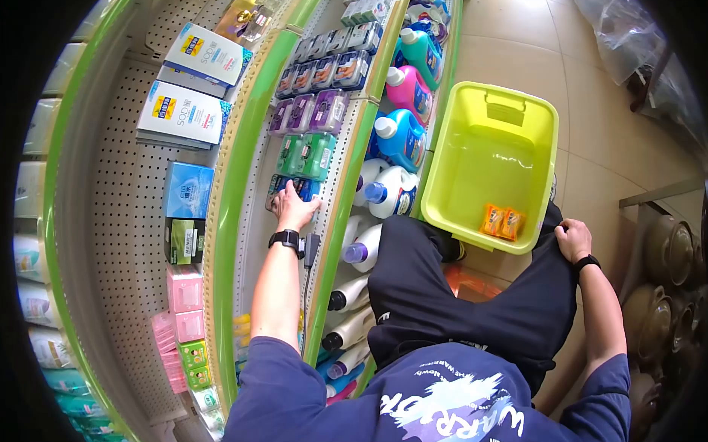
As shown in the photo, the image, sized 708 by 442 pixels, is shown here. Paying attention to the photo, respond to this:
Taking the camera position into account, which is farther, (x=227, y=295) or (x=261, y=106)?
(x=227, y=295)

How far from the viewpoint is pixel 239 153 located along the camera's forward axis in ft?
0.920

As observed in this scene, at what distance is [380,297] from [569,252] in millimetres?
418

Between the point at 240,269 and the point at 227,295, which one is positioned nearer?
the point at 227,295

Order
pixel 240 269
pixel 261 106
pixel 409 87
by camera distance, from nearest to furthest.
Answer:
pixel 261 106
pixel 409 87
pixel 240 269

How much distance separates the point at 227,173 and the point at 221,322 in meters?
0.239

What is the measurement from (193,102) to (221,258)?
0.237 m

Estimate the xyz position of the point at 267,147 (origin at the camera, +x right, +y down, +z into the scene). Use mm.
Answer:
(-280, -238, 689)

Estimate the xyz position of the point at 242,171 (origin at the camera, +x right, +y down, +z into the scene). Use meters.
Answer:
(-0.152, -0.069, 0.286)

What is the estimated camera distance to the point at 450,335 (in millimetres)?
354

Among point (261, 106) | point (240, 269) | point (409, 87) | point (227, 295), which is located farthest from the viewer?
point (240, 269)

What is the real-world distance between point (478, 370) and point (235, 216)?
41.0cm

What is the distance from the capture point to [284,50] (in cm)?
26.8

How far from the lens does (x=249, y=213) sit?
0.713m

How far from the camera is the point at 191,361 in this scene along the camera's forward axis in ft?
1.041

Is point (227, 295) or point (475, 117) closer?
point (227, 295)

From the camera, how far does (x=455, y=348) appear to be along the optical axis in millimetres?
303

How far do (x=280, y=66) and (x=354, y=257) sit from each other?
0.508 m

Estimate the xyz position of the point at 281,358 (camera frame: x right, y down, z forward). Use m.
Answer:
(-0.094, 0.169, 0.242)

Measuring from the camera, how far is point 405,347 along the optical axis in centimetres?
36.4

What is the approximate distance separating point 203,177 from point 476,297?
0.792m

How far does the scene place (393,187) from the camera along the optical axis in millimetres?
671

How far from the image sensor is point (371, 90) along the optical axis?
0.504 m
